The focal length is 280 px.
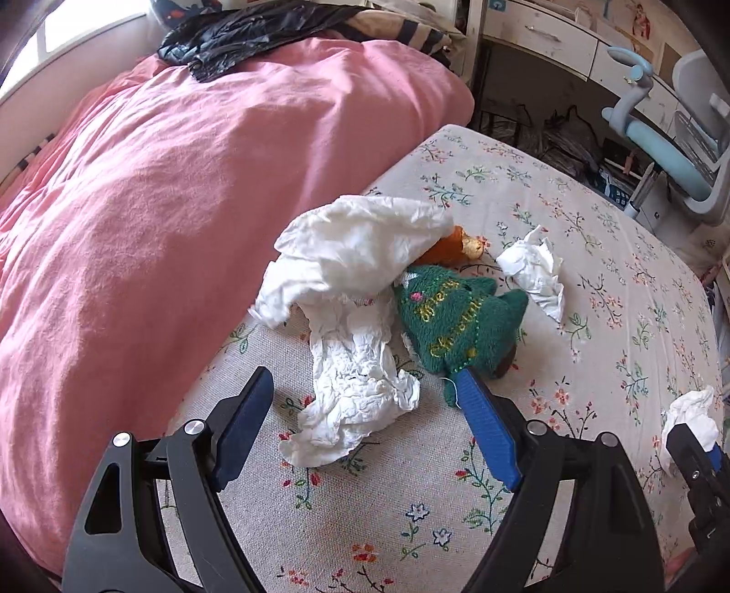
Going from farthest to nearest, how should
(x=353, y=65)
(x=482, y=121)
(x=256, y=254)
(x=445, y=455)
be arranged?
1. (x=482, y=121)
2. (x=353, y=65)
3. (x=256, y=254)
4. (x=445, y=455)

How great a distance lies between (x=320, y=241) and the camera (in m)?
0.116

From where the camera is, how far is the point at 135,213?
4.55 inches

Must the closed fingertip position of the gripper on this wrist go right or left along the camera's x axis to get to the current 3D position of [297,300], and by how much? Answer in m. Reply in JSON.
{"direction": "left", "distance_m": 0.028}

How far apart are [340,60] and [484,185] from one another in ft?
0.920

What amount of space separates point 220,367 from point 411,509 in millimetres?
108

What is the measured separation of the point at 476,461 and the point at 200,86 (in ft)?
1.535

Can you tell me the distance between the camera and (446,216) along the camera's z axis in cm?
13.5

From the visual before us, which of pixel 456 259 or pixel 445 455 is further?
pixel 456 259

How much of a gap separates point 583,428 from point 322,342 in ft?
0.501

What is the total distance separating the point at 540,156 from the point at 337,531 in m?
1.407

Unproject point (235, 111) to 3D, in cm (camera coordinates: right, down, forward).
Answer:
(-10.3, -14.9, 17.4)

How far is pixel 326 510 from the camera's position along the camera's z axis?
0.089 meters

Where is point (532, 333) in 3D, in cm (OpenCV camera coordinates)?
(9.9, 2.2, 14.2)

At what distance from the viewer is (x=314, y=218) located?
0.396ft

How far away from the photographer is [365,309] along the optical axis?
0.131 metres

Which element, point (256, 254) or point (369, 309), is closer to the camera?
point (369, 309)

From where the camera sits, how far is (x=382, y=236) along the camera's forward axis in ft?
0.406

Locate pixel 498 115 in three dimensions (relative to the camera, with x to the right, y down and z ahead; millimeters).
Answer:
(598, -802, 948)

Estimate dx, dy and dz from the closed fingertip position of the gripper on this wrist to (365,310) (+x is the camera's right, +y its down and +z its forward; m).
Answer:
(0.001, -0.028, 0.001)

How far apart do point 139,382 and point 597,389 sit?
0.824 ft

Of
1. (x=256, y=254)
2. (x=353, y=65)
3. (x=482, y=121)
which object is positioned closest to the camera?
(x=256, y=254)

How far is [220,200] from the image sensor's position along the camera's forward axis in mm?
143

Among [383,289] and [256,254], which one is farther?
[256,254]

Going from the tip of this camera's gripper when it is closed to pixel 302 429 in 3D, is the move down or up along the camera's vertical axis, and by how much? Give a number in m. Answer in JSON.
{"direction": "down", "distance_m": 0.019}

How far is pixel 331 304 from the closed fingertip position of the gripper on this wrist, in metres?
0.035

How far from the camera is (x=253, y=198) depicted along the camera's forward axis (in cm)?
15.6
